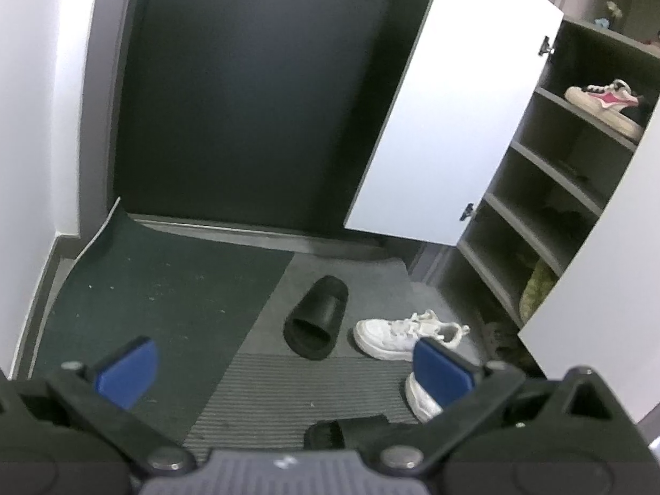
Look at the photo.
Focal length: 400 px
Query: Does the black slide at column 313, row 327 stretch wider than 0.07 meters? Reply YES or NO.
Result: YES
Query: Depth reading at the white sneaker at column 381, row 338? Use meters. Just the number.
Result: 0.892
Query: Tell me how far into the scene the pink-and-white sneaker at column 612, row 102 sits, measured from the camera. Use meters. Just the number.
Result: 0.614
